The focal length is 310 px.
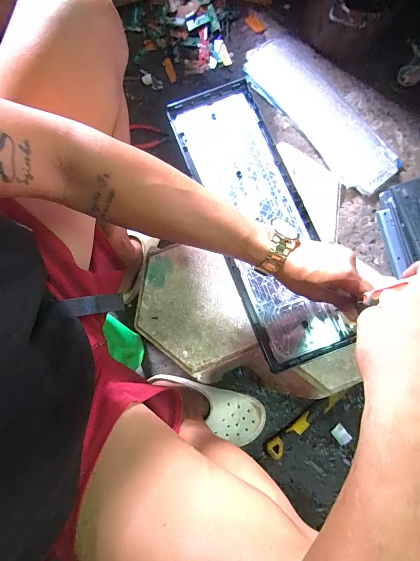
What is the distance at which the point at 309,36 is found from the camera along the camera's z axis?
2.544 ft

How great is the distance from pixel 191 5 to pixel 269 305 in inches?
33.20

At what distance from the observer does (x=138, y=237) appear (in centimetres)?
65.5

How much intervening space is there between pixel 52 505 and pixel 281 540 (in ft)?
0.625

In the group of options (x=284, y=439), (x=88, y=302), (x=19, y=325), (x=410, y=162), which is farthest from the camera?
(x=410, y=162)

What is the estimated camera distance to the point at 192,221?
333 mm

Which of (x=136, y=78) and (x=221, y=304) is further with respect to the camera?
(x=136, y=78)

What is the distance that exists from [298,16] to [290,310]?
0.796 m

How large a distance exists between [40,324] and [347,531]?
1.046 ft

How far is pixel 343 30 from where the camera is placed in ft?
2.365

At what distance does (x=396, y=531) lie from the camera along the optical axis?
0.148m

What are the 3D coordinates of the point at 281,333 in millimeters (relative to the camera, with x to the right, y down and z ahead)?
(104, 77, 450)

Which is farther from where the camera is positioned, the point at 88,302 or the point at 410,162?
the point at 410,162

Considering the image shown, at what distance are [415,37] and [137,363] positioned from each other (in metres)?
0.935

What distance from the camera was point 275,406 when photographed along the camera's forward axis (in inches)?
27.11

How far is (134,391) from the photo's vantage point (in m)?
0.449

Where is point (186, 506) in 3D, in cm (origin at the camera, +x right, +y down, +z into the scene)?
(-2.2, 20.9, 28.9)

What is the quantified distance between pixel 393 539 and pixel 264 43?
99.6 cm

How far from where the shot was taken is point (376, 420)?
0.175 m

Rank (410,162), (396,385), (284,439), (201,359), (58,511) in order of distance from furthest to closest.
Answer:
(410,162)
(284,439)
(201,359)
(58,511)
(396,385)

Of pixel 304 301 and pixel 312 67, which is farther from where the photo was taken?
pixel 312 67

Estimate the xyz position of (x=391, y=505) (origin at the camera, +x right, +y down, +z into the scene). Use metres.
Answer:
(0.089, 0.110, 0.154)

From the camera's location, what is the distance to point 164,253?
48.3cm
